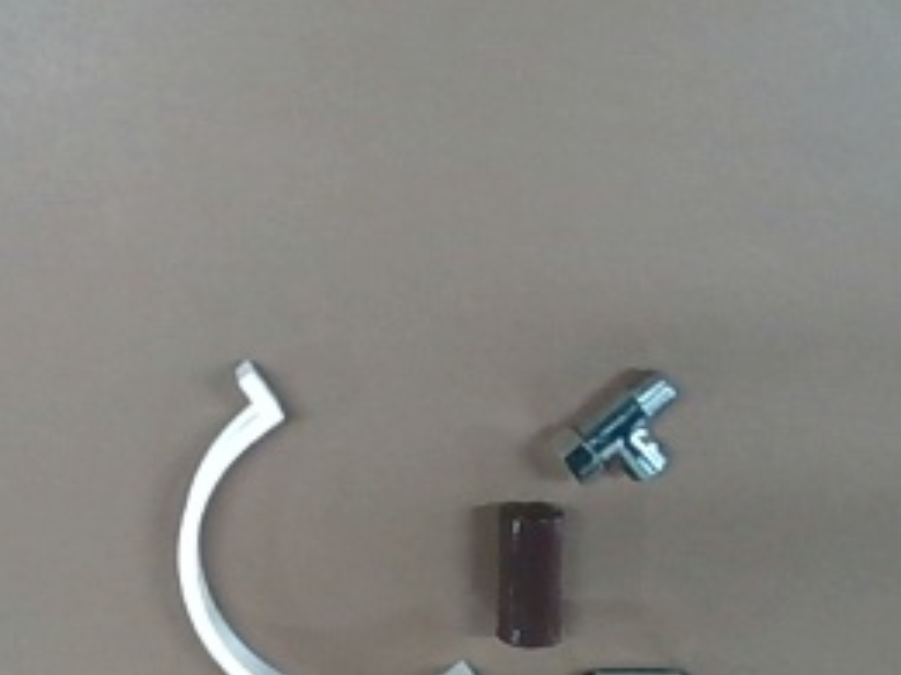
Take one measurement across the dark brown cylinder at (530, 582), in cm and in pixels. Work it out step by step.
Actual size ~ 6.5 cm
Edge pixels: (530, 503), (530, 645)
Apparent size = 645 - 503 = 142 px
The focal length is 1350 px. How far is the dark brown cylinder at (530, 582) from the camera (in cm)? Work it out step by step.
Distance = focal length * actual size / apparent size = 1350 * 6.5 / 142 = 61.8 cm
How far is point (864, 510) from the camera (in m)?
0.617
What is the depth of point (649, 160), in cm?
59.3
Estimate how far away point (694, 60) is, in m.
0.586
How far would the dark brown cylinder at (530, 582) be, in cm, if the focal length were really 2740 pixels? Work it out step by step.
Distance = focal length * actual size / apparent size = 2740 * 6.5 / 142 = 125.4 cm
